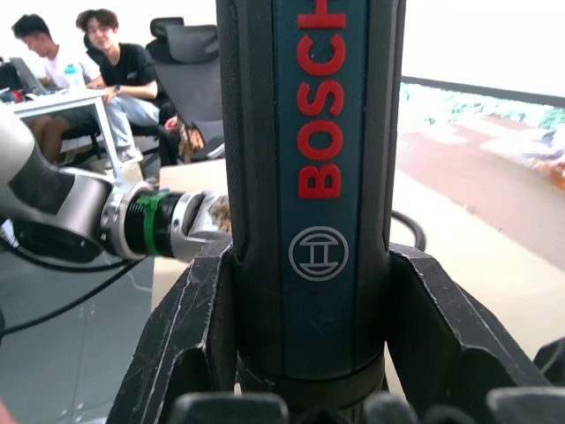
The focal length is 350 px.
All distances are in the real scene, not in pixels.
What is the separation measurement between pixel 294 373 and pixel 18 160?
239 millimetres

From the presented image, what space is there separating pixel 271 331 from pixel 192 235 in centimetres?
20.0

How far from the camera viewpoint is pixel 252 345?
0.261ft

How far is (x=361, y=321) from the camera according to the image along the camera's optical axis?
74mm

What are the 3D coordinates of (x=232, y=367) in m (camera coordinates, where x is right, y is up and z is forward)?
(-0.011, -0.034, 0.073)

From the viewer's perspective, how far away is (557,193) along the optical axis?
0.48 meters

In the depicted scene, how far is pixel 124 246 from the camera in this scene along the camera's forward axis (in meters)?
0.28

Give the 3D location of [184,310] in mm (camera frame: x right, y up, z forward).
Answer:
(-17, -18, 61)

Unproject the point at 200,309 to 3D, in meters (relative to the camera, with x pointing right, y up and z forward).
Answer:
(-0.014, -0.018, 0.061)

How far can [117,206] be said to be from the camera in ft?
0.89

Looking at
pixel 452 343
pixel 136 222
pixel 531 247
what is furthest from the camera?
pixel 531 247

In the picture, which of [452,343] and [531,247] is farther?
[531,247]

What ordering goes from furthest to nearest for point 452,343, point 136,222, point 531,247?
point 531,247, point 136,222, point 452,343

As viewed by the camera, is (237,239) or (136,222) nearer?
(237,239)

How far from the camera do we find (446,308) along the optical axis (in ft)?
0.20

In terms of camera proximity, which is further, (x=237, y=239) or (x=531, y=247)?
(x=531, y=247)

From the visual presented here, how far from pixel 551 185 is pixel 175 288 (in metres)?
0.60

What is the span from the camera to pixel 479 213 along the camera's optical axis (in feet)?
1.47

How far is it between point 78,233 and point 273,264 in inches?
9.74

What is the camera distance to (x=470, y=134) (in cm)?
74.0

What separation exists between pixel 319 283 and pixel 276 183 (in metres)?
0.02

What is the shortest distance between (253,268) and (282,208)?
0.050ft

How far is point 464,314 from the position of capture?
0.197ft
